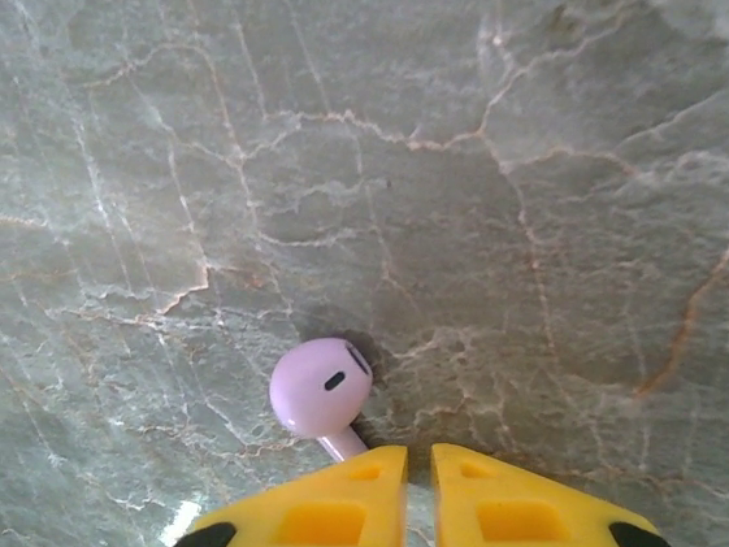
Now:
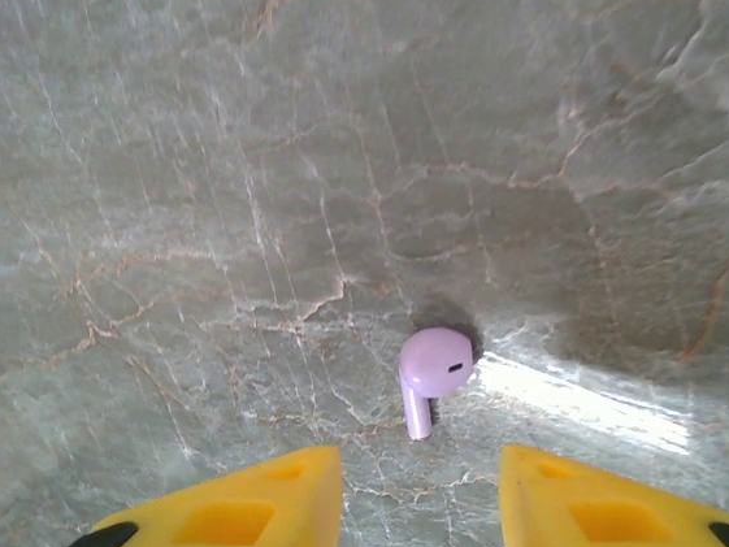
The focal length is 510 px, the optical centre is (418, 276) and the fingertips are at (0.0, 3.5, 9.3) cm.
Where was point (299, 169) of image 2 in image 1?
[139, 113]
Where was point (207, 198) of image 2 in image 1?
[31, 148]
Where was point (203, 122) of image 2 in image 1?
[10, 41]
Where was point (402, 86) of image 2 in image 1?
out of view
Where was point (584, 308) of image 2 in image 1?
[510, 321]
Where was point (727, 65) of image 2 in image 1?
out of view
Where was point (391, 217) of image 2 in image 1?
[259, 185]
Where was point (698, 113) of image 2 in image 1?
[682, 44]
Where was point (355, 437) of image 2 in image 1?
[236, 457]
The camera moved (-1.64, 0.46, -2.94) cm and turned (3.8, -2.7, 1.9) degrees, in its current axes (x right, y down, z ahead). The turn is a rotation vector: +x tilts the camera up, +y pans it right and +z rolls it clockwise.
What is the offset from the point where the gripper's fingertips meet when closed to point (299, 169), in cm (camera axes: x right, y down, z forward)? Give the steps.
Match in image 1: (139, 113)
Lens distortion: small
With the camera's turn undone = (139, 113) rotated by (-3.8, 2.7, -1.9) degrees = (170, 161)
Parallax in x = 170 - 299 = -129 px
Pixels from centre = 170 - 418 = -248 px
Depth = (focal length · move right - pixels from centre · move ahead) / parallax = (510 · (-1.64) - (-248) · (-2.94)) / (-129) = (-836.4 - 729.12) / (-129) = -1565.52 / (-129) = 12.1 cm
Right of the camera = (x - centre x) · depth / focal length = (299 - 418) · 12.1 / 510 = -2.8 cm
Down from the camera = (y - centre y) · depth / focal length = (169 - 276) · 12.1 / 510 = -2.5 cm
From the fingertips = (right, down, depth) - fingertips = (-2.8, -2.5, 12.1) - (0.0, 3.5, 9.3) = (-2.8, -6.0, 2.8) cm
Is that point where the fingertips would close? no
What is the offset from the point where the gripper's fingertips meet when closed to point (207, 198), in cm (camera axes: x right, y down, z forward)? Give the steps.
Match in image 1: (31, 148)
Lens distortion: small
With the camera's turn undone = (31, 148) rotated by (-3.8, 2.7, -1.9) degrees = (69, 199)
Parallax in x = 69 - 207 = -138 px
Pixels from centre = 69 - 418 = -349 px
Depth = (focal length · move right - pixels from centre · move ahead) / parallax = (510 · (-1.64) - (-349) · (-2.94)) / (-138) = (-836.4 - 1026.06) / (-138) = -1862.46 / (-138) = 13.5 cm
Right of the camera = (x - centre x) · depth / focal length = (207 - 418) · 13.5 / 510 = -5.6 cm
Down from the camera = (y - centre y) · depth / focal length = (198 - 276) · 13.5 / 510 = -2.1 cm
From the fingertips = (right, down, depth) - fingertips = (-5.6, -2.1, 13.5) - (0.0, 3.5, 9.3) = (-5.6, -5.6, 4.2) cm
Is that point where the fingertips would close? no
